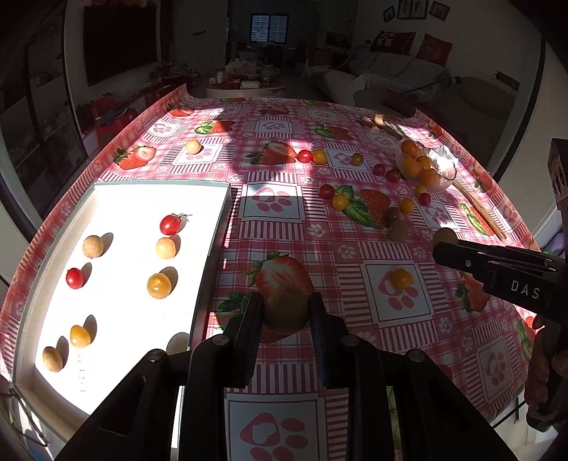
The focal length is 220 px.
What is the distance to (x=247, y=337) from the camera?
0.262ft

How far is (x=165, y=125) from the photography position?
393 millimetres

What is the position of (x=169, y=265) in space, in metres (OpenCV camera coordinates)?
(-0.110, 0.021, 0.186)

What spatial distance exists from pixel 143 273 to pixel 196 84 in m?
4.18

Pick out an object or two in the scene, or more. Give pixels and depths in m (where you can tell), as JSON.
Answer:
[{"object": "white tray", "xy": [213, 227]}, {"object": "green-brown kiwi", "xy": [286, 314], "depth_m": 0.105}, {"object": "yellow tomato", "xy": [401, 278], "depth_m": 0.185}]

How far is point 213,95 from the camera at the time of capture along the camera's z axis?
1.45m

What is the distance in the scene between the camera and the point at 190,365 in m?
0.06

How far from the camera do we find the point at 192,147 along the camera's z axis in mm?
309

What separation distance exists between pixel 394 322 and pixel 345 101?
1881 millimetres

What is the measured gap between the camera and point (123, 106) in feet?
5.41

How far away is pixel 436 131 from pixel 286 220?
600 mm

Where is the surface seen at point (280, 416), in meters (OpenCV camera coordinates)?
(-0.004, 0.124, 0.120)

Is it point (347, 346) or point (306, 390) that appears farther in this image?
point (306, 390)

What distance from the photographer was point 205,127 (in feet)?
1.30

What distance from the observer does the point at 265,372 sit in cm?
14.1

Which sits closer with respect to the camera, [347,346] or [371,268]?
[347,346]

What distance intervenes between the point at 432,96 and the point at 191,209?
77.94 inches

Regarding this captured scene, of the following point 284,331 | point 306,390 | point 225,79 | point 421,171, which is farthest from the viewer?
point 225,79
